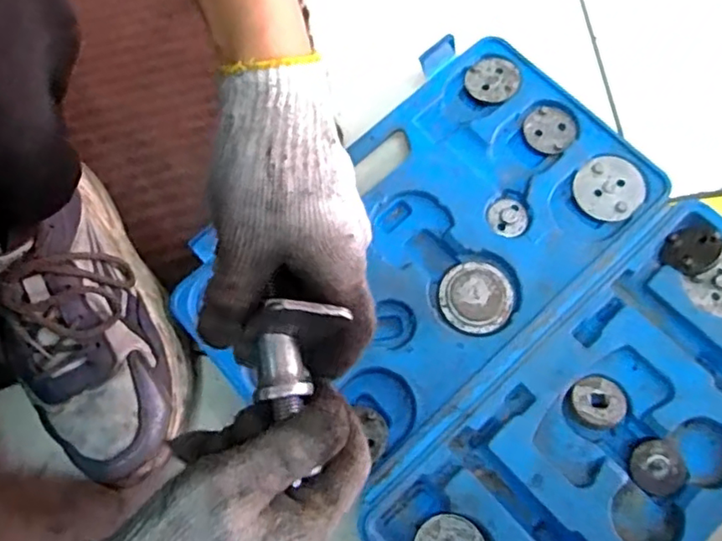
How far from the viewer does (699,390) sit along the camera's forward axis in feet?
1.30

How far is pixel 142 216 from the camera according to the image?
487 millimetres

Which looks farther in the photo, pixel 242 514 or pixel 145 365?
pixel 145 365

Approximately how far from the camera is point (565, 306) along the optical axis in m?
0.42

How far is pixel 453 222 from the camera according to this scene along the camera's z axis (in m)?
0.45

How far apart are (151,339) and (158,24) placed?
0.991ft

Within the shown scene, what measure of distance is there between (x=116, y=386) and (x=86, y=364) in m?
0.02

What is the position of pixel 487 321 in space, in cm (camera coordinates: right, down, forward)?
(9.0, 3.6, 42.7)

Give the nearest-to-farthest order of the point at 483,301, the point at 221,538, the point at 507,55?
the point at 221,538
the point at 483,301
the point at 507,55

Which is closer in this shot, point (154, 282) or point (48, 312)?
point (48, 312)

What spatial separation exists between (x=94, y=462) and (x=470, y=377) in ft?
0.83

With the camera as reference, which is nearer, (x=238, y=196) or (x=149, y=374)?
(x=238, y=196)

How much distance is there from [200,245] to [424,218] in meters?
0.17

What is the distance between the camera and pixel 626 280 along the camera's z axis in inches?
17.19

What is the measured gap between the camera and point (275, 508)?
0.27 metres

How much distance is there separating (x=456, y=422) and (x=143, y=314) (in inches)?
9.08

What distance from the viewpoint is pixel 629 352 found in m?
0.41

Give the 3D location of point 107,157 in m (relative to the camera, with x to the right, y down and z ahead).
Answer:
(-0.213, -0.095, 0.504)

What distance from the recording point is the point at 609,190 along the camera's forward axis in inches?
18.16

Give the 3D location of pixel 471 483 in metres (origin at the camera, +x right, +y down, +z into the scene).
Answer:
(0.072, 0.139, 0.392)

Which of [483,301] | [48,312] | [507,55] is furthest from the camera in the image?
[507,55]

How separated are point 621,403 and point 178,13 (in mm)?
489

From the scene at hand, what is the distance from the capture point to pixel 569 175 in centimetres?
46.7
